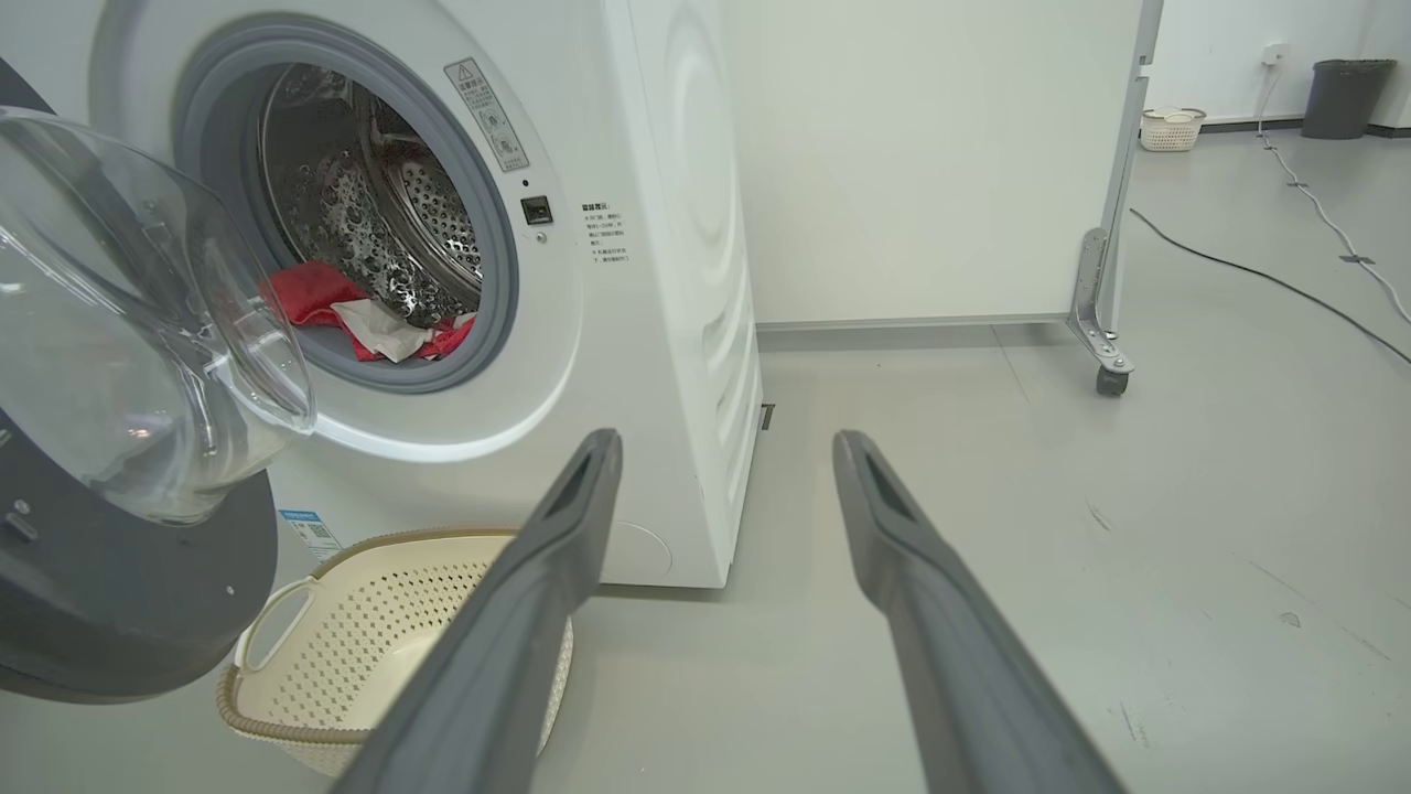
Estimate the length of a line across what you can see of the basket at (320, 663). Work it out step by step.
Real size ≈ 22.5 cm
Edge pixels: (265, 740), (416, 531)
Size in the image = √((416 − 265)² + (740 − 531)²) = 258 px
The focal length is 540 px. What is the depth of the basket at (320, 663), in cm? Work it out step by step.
Distance from the camera = focal length × real size / size in the image = 540 × 22.5 / 258 = 47.1 cm
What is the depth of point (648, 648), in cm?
56.7
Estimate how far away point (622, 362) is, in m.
0.447
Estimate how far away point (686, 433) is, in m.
0.477
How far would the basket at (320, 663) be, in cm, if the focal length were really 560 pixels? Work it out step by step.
Distance from the camera = focal length × real size / size in the image = 560 × 22.5 / 258 = 48.8 cm
